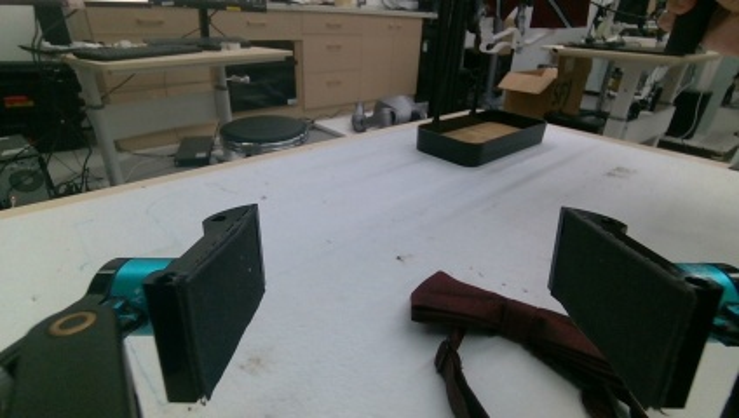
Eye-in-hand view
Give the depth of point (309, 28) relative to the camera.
266.6 cm.
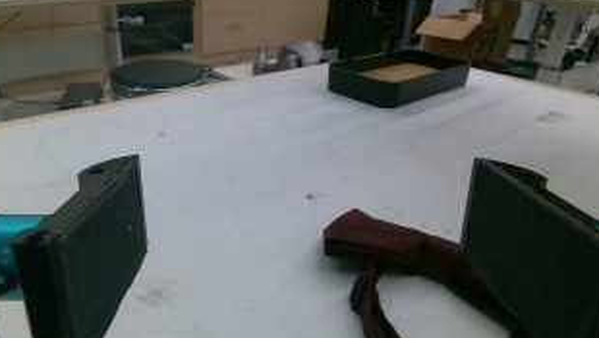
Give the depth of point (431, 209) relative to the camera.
28.9 cm.
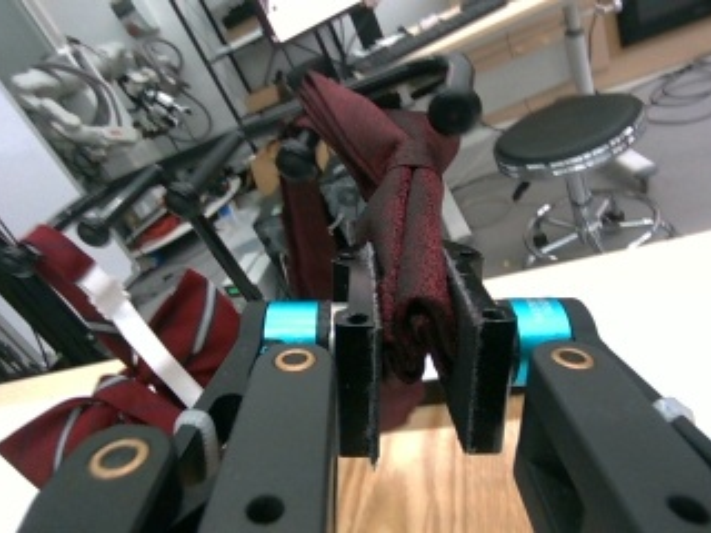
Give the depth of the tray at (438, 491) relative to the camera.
23.1 cm.
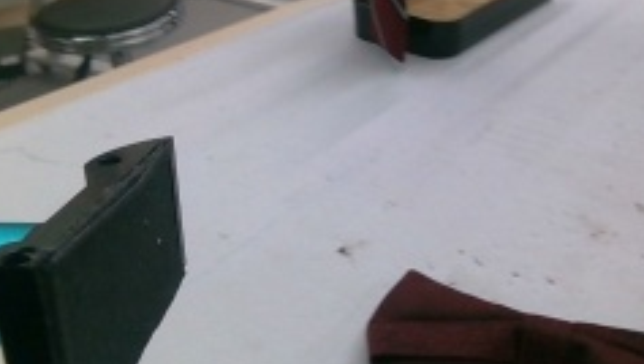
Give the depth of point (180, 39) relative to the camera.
223.1 cm.
